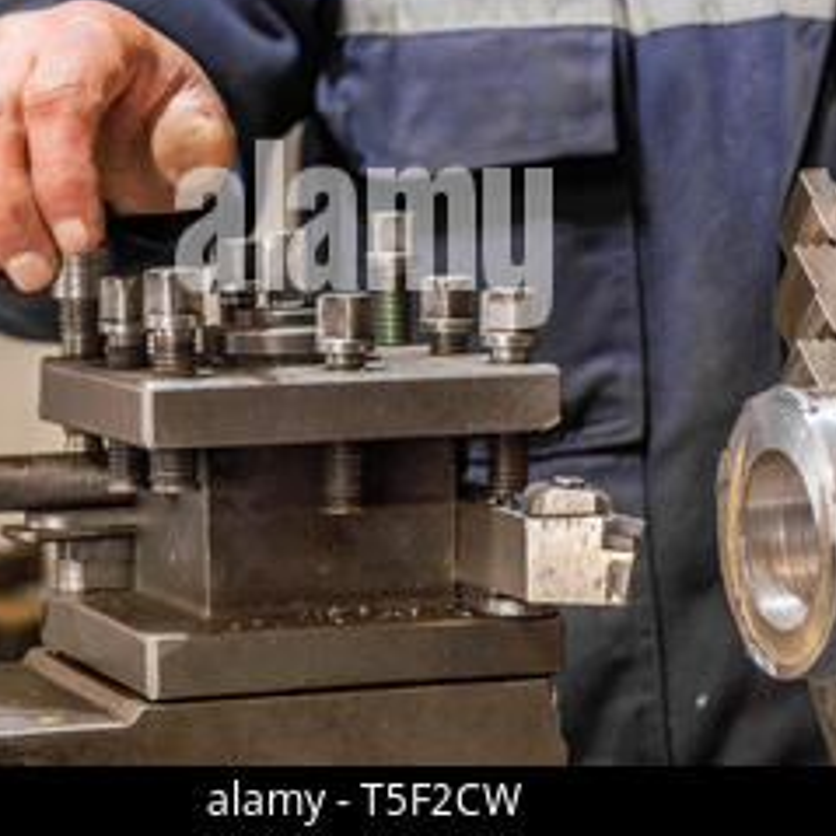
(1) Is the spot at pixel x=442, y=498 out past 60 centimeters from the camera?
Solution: yes
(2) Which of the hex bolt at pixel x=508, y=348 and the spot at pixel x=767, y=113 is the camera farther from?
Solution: spot at pixel x=767, y=113
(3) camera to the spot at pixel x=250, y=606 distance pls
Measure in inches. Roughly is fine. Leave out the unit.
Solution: 36
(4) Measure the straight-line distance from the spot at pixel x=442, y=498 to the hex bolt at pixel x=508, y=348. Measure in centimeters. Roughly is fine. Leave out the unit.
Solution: 5
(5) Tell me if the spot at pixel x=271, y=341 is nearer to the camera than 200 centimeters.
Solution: yes
